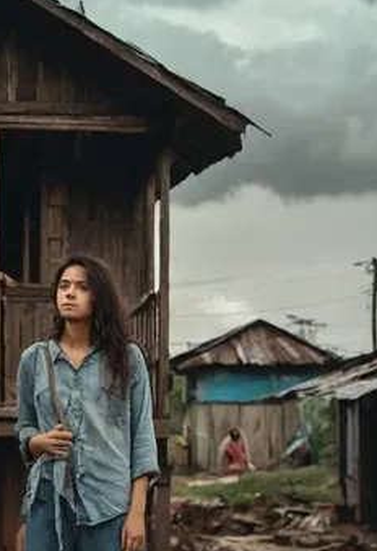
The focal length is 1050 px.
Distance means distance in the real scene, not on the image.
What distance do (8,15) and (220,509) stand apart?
12.2m

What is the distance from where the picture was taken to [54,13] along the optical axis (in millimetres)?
10516

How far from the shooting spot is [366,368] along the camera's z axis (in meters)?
18.4

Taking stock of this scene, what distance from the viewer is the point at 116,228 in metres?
12.1

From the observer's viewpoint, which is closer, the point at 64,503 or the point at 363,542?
the point at 64,503

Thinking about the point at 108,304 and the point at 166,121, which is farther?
the point at 166,121

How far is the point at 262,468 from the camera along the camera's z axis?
31503 millimetres

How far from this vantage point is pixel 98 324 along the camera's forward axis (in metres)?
4.42

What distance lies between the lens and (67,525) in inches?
164

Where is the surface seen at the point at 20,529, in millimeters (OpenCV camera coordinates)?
(-1947, 2939, 11953)

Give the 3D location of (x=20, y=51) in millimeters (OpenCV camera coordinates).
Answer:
(-1764, -2345, 11069)

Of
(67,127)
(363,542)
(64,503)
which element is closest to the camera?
(64,503)

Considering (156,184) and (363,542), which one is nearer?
(156,184)

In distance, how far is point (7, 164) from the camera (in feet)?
40.7

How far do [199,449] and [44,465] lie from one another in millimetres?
29694

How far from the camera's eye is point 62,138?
11913 mm

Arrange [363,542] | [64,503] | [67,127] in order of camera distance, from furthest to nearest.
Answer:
1. [363,542]
2. [67,127]
3. [64,503]

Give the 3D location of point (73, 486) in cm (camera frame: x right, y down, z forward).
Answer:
(-46, 85, 418)

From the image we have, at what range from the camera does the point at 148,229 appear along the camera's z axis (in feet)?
37.8

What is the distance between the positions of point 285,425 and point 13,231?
21009 mm

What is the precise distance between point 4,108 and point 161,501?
4.36 meters

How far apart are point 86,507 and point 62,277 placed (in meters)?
0.98

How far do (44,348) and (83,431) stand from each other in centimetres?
41
